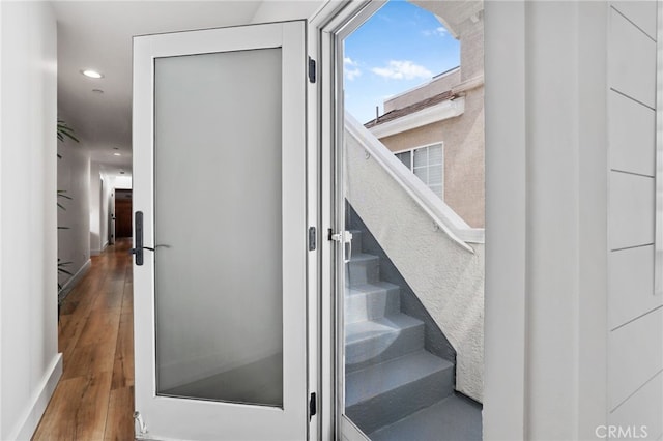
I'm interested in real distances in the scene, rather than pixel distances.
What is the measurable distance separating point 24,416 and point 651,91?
2.61 metres

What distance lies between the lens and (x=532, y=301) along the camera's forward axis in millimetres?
653

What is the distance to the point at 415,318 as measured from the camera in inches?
54.7

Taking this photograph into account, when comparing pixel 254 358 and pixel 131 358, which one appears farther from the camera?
pixel 131 358

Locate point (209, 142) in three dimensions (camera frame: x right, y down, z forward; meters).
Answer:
(-0.62, -0.40, 1.78)

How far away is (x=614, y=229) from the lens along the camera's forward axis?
60 cm

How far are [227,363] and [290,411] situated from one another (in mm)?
406

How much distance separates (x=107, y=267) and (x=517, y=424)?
7.79 m

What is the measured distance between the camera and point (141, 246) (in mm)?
1779

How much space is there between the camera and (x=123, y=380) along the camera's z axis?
231cm

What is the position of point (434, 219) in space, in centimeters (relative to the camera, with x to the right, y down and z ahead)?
(37, 0, 125)

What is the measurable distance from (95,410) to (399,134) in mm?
2198

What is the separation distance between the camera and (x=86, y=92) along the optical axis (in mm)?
3906

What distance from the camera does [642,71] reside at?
2.14ft

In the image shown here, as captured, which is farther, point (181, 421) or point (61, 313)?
point (61, 313)

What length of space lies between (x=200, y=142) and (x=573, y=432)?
1.77 m

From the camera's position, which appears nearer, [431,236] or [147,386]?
[431,236]

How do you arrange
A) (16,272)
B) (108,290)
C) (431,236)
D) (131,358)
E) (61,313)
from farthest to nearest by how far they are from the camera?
(108,290)
(61,313)
(131,358)
(16,272)
(431,236)

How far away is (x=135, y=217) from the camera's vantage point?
1775 millimetres

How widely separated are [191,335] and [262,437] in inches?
24.0

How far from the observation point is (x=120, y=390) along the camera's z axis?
2188 mm

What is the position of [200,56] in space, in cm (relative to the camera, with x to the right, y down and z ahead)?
(-66, -83, 178)

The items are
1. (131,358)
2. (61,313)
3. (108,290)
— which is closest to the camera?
(131,358)
